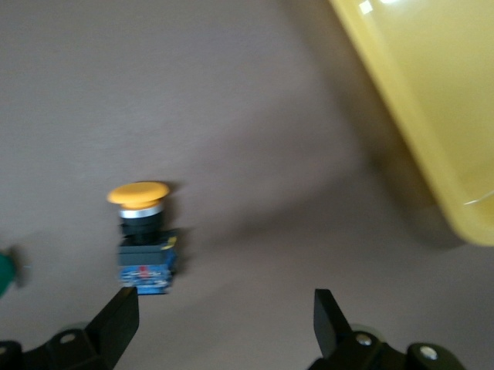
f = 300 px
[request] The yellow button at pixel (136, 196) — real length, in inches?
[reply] 1.5 in
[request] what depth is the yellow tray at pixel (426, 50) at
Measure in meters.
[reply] 0.212 m
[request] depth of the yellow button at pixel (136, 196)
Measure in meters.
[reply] 0.199 m
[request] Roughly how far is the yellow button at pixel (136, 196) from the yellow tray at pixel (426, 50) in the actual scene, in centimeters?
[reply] 22.8 cm
